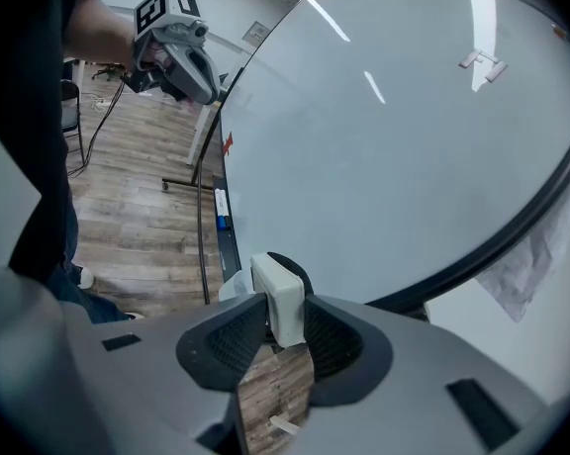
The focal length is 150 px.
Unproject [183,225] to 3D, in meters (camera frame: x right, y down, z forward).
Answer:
(-0.867, -0.016, 1.127)

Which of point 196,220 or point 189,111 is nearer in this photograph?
point 196,220

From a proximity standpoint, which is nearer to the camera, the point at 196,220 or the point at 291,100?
the point at 291,100

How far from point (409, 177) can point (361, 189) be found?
0.055m

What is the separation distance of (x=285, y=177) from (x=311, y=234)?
0.399 ft

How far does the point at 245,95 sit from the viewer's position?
48.7cm

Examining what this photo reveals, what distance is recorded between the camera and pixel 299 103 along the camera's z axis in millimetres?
250

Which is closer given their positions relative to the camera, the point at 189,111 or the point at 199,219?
the point at 199,219

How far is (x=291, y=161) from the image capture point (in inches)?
10.13

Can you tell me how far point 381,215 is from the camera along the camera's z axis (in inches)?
5.73

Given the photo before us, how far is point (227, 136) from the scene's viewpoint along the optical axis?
0.565m

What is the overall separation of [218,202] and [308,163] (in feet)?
1.005

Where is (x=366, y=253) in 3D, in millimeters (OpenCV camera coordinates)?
(92, 30, 155)

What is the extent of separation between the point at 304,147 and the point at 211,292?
1.130 m

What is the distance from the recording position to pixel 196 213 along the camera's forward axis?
1263mm

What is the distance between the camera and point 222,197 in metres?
0.434

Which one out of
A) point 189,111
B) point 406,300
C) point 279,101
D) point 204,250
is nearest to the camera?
point 406,300

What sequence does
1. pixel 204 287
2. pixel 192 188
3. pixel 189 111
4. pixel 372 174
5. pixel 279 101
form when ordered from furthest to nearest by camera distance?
pixel 189 111, pixel 192 188, pixel 204 287, pixel 279 101, pixel 372 174

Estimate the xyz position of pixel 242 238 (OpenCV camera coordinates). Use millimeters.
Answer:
(-107, 29, 369)

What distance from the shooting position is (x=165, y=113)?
5.185ft

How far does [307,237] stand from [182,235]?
1225 mm

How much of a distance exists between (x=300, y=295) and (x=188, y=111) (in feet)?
10.990

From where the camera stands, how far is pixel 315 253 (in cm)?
20.9
